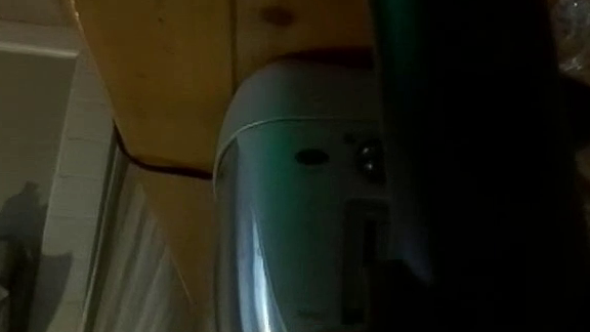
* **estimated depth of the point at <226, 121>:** 46.4 centimeters
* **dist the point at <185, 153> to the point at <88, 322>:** 151.7 centimeters
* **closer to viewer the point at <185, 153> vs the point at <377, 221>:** the point at <377, 221>
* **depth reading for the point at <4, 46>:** 243.8 centimeters
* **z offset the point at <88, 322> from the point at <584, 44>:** 166.7 centimeters
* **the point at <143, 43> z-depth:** 43.5 centimeters
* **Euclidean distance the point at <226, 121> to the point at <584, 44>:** 22.0 centimeters
